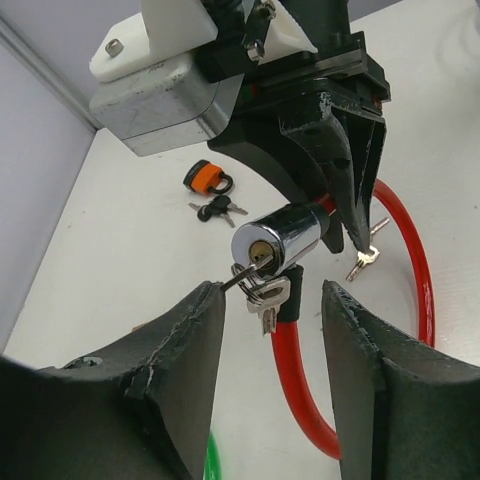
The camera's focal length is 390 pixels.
Input: Determine whether the orange padlock near (210, 178) or the keys near (265, 293) is closer to the gripper's fingertip.
Output: the keys
Input: Determine whether the loose key near (364, 262) or the cylinder near (276, 240) is closer to the gripper's fingertip.
Output: the cylinder
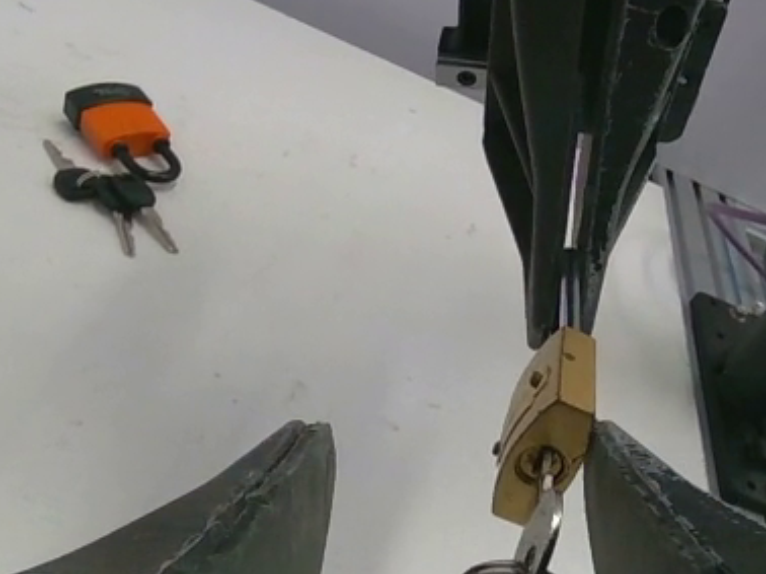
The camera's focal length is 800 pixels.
Input: Determine whether the key near (540, 526) or the orange padlock near (120, 122) is closer to the gripper's fingertip.
Output: the key
